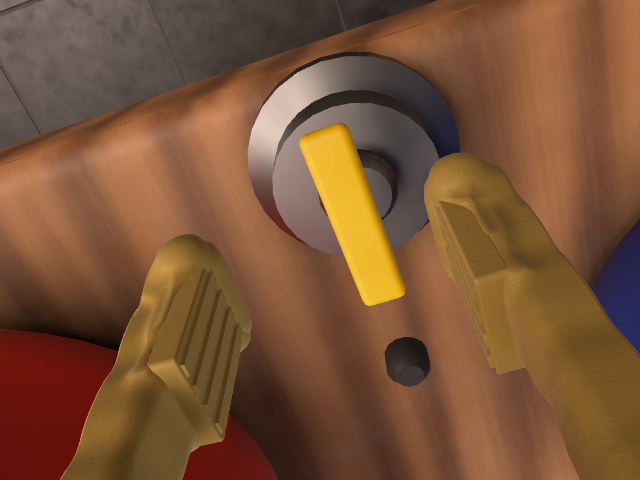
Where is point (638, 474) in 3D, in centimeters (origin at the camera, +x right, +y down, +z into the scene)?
(3.3, 2.4, 6.2)

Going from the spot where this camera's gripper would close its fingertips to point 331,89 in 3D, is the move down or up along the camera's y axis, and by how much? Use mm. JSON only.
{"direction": "up", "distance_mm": 68}

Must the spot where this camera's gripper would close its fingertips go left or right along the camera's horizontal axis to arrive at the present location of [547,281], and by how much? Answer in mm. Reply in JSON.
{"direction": "right", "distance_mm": 32}

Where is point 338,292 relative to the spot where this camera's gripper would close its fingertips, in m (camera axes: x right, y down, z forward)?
(0.007, 0.025, 0.194)

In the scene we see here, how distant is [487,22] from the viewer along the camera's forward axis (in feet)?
0.852

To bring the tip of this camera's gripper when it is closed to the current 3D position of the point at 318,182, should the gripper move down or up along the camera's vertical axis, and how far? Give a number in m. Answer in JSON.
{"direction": "up", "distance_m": 0.021}

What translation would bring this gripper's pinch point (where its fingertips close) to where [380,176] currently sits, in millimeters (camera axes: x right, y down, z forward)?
(22, -29, 112)

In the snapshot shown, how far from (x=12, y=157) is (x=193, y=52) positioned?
82.2cm

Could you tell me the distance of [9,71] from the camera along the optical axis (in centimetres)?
108.0

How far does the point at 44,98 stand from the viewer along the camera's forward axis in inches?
43.52

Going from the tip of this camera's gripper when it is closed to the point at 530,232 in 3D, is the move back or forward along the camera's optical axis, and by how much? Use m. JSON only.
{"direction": "back", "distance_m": 0.033}

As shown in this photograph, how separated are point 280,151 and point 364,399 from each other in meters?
0.184

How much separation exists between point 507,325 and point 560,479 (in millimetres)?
369

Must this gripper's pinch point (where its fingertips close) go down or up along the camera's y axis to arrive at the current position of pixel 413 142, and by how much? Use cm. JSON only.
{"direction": "up", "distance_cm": 4.4}

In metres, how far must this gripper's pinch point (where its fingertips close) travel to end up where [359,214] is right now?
0.060

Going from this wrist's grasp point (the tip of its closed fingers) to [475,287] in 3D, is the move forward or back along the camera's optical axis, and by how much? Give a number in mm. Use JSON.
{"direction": "back", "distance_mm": 40}

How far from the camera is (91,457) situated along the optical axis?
92 mm

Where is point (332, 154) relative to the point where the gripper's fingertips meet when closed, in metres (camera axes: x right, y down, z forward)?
(0.001, -0.029, 0.048)

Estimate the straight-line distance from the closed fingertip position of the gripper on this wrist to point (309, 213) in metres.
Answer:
0.135

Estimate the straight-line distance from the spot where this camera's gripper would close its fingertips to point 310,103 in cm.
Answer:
14.2
